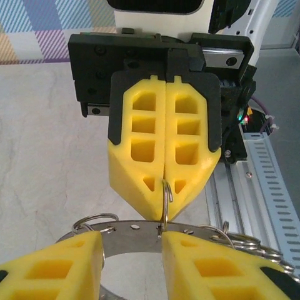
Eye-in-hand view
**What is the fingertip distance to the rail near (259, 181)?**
15.1 inches

